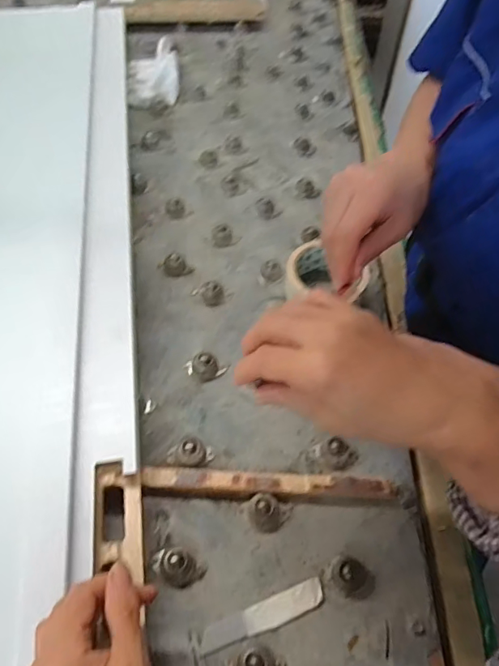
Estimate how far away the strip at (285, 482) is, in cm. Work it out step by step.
Endpoints: (141, 479), (396, 490)
Actual size: about 23.4 cm
Size in the image = sqrt((396 - 141)^2 + (490 - 479)^2) = 255 px
Focal length: about 490 px
Depth = focal length * actual size / size in the image = 490 * 23.4 / 255 = 45.0 cm
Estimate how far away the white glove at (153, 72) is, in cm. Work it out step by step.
Endpoints: (163, 36), (163, 105)
Actual size: about 12.0 cm
Size in the image = 105 - 36 = 69 px
Depth = focal length * actual size / size in the image = 490 * 12.0 / 69 = 85.2 cm
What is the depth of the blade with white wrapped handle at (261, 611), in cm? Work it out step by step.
Endpoints: (200, 648), (322, 590)
Actual size: about 11.2 cm
Size in the image = sqrt((322 - 200)^2 + (648 - 590)^2) = 135 px
Depth = focal length * actual size / size in the image = 490 * 11.2 / 135 = 40.7 cm
